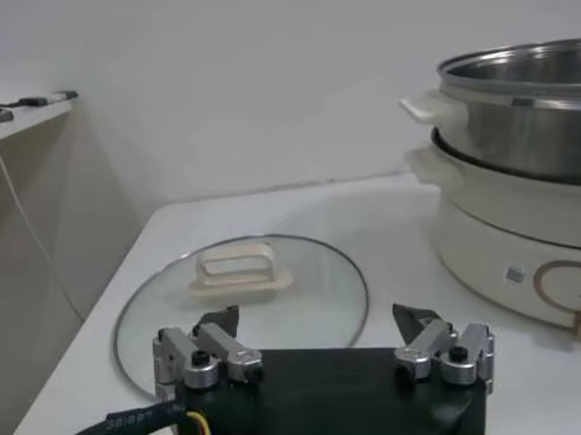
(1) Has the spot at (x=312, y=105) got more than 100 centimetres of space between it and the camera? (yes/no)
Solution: No
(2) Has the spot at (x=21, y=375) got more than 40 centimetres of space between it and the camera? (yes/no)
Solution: Yes
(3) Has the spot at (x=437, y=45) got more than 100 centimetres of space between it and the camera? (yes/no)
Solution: No
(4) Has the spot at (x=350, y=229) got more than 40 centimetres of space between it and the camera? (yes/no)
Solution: Yes
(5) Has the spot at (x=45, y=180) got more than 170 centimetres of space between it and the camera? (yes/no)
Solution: No
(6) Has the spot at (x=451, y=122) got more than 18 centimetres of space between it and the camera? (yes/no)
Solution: Yes
